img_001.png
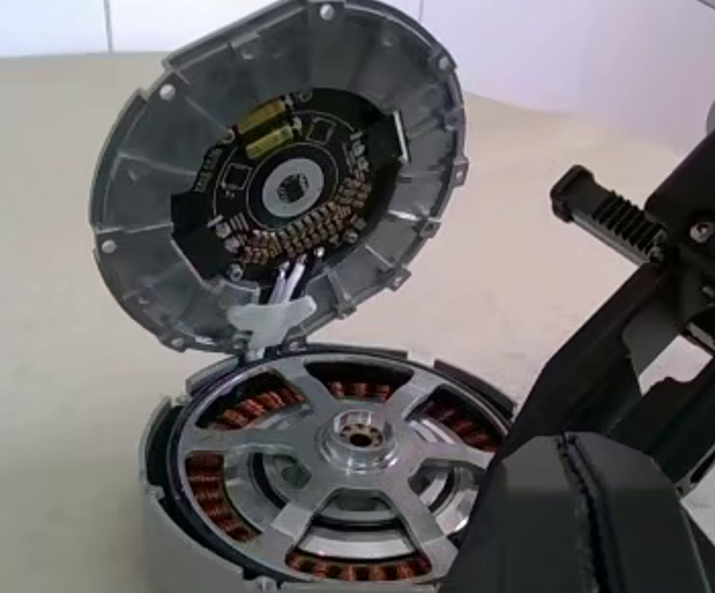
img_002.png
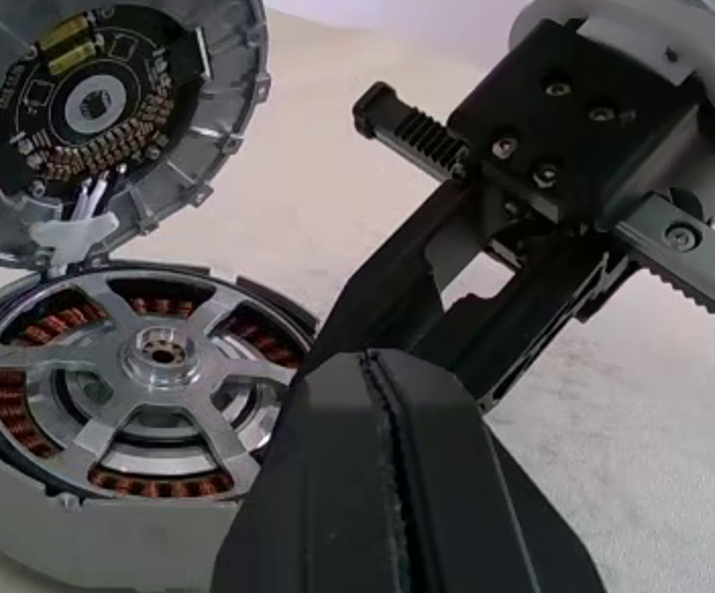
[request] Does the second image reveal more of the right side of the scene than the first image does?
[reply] yes
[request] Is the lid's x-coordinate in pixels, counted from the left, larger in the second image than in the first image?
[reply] no
